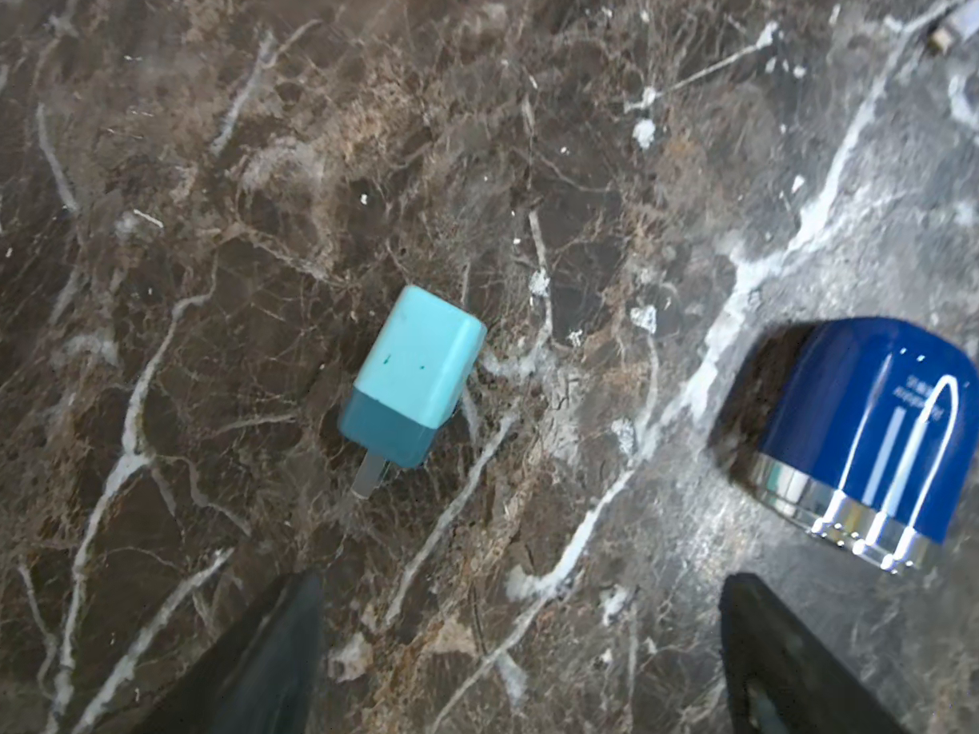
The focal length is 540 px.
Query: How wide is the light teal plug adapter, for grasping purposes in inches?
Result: 1.1 in
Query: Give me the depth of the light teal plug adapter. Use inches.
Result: 6.0 in
